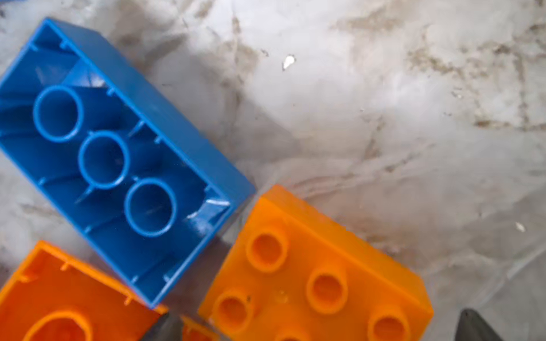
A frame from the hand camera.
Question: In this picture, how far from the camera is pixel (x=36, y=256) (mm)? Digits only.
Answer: 108

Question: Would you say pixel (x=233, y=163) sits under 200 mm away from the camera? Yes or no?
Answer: Yes

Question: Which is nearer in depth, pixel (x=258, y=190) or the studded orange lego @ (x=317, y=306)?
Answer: studded orange lego @ (x=317, y=306)

